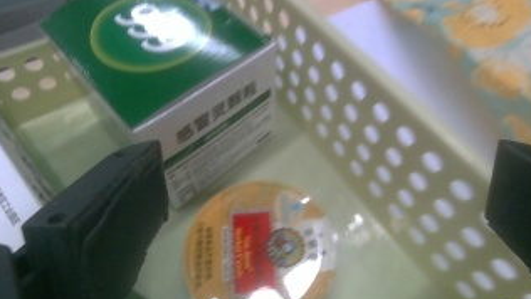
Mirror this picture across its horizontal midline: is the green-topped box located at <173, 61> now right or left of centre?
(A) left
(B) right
(A)
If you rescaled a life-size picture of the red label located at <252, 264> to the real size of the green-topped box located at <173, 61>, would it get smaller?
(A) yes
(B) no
(B)
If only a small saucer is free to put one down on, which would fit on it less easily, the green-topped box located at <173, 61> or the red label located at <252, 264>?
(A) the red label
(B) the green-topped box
(B)
